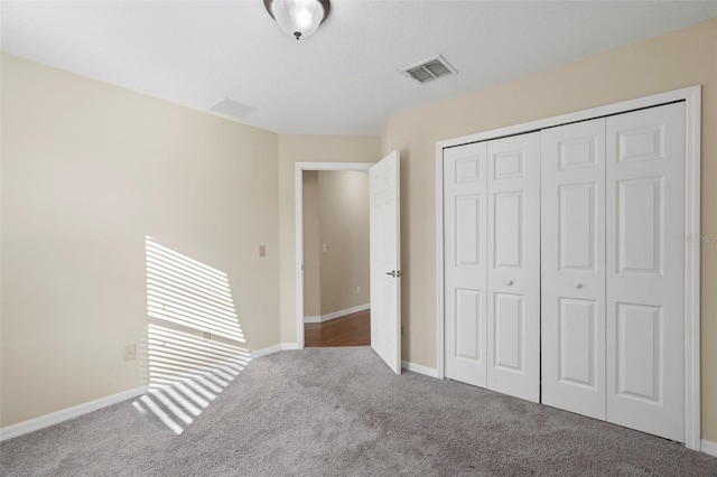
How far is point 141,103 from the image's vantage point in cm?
274

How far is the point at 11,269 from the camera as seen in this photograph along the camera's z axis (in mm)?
2146

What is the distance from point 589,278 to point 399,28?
204cm

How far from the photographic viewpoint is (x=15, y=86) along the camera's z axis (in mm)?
2156

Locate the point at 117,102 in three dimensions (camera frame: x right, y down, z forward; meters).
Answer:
(-1.88, -1.06, 2.60)

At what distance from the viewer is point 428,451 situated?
1.97m

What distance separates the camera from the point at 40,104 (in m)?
2.26

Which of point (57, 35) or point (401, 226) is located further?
point (401, 226)

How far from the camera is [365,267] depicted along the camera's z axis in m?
5.79

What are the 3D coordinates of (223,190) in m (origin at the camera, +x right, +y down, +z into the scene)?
(-1.35, -0.48, 3.34)

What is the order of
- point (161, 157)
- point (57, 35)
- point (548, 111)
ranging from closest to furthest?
point (57, 35), point (548, 111), point (161, 157)

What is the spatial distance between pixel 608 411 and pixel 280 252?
320 cm

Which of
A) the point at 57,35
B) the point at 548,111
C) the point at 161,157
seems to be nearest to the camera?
the point at 57,35

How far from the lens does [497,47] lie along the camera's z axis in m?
2.11

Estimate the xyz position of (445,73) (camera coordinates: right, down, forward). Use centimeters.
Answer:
(64, -121, 245)

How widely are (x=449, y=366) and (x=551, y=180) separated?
1.75 metres

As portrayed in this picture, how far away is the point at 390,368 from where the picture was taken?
10.5ft

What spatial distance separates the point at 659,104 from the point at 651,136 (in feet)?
0.62

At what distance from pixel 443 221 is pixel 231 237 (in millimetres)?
2100

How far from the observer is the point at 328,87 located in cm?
264

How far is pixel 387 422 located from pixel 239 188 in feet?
8.46

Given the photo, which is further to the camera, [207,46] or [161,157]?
[161,157]
